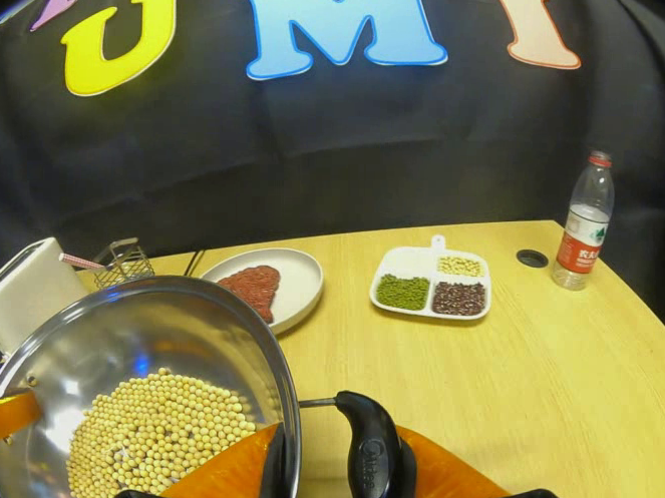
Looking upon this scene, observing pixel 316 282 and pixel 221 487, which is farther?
pixel 316 282

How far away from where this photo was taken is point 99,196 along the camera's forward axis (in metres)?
0.61

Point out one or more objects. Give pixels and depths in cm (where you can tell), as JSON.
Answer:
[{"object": "wooden table", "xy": [553, 395], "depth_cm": 24.3}, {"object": "pot", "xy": [121, 345], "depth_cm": 21.6}, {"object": "white plate", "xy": [292, 275], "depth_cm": 50.9}, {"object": "water bottle", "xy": [583, 224]}]

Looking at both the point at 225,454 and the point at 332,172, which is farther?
the point at 332,172

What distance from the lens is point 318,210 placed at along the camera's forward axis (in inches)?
25.31

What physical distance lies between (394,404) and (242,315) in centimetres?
20.3

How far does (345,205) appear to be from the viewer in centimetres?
63.5

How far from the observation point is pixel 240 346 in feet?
0.61

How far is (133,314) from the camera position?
21.6 centimetres

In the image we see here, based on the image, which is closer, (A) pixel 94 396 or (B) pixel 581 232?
(A) pixel 94 396

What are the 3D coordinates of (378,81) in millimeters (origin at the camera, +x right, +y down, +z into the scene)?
(81, -349, 511)

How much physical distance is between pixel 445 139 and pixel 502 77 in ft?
0.66

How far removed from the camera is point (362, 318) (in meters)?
0.41

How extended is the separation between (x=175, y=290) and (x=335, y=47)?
0.53 m

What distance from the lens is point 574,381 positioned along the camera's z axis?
25.0 cm

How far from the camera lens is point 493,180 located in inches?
23.27

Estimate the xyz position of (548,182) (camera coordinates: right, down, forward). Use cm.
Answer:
(46.5, -18.2, 58.1)

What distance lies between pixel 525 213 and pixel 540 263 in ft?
0.69
